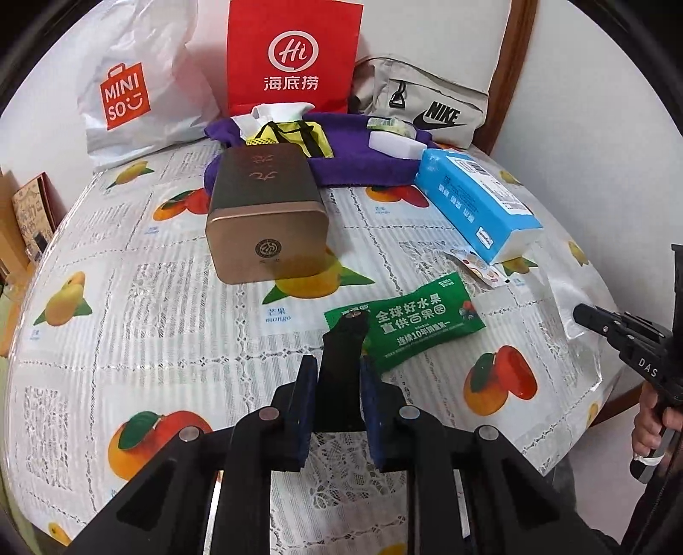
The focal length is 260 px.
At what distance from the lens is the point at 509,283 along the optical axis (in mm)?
235

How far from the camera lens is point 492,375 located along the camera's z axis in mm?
172

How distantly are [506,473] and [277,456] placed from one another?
6.6 centimetres

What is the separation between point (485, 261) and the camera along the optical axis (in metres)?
0.251

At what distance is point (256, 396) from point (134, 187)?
1.084 feet

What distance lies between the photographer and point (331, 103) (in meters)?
0.394

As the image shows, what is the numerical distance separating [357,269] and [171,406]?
173 millimetres

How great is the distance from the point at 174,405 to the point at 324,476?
0.323ft

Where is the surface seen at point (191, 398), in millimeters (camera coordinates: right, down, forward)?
(-89, 62, 133)

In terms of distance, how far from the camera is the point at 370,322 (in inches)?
6.99

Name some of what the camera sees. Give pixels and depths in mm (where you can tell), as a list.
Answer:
- beige pouch (427,107): 411 mm
- flat black clip (344,342): 128 mm
- fruit-print tablecloth (141,295): 168 mm
- yellow bag (295,135): 282 mm
- red paper bag (293,56)
- clear bag (572,299)

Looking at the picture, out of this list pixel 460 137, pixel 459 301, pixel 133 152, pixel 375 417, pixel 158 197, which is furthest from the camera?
pixel 460 137

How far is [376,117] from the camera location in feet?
1.310

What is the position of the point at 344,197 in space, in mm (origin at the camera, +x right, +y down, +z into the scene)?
(9, -110, 278)

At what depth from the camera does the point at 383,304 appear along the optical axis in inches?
7.37

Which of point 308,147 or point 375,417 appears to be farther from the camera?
point 308,147

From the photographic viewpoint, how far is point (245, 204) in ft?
0.497

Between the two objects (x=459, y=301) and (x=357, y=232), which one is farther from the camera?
(x=357, y=232)
